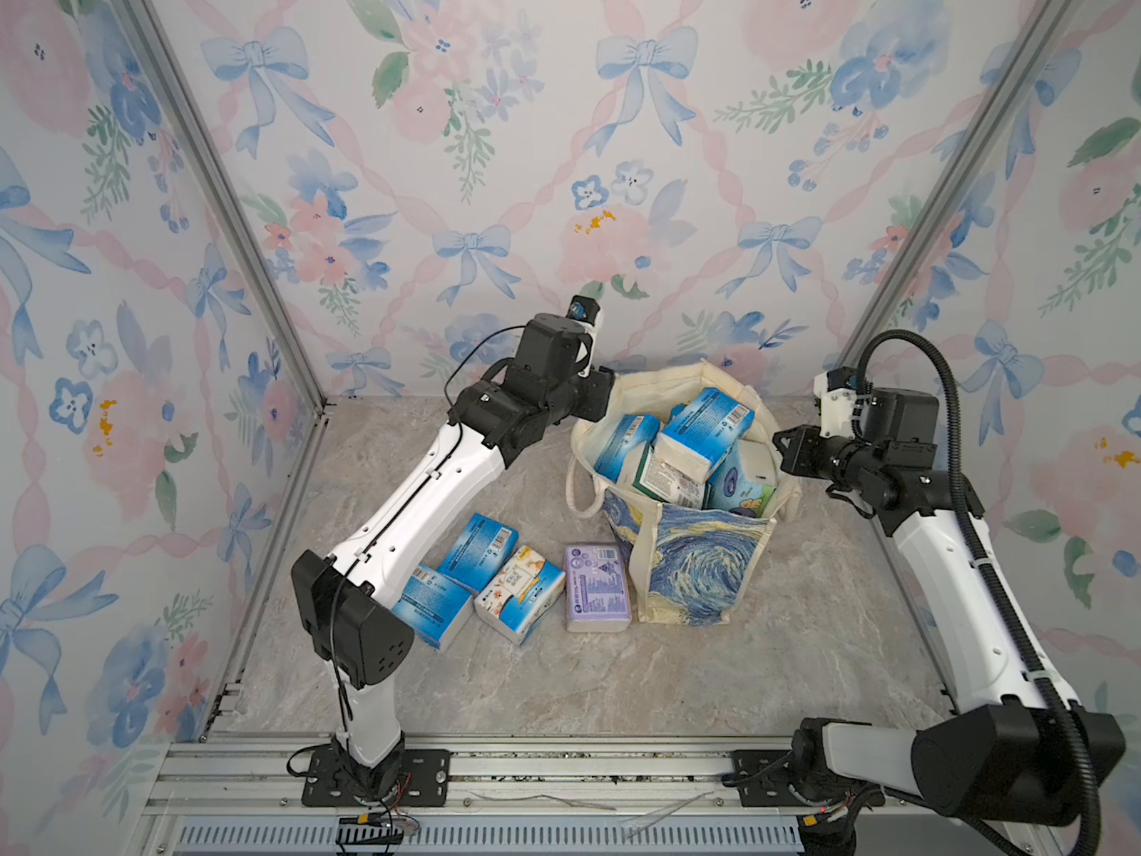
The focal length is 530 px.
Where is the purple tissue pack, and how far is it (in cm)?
(595, 567), 91.1 cm
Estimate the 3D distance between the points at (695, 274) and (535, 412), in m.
0.66
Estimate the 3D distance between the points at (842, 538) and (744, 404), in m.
0.39
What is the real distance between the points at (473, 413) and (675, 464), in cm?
40.4
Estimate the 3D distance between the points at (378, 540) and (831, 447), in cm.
55.5
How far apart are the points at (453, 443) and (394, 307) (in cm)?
67.3
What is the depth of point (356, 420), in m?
1.20
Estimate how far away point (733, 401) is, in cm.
83.4
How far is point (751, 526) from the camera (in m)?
0.70
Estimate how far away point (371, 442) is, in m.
1.16
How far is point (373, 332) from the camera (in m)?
1.13
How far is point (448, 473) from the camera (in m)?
0.50
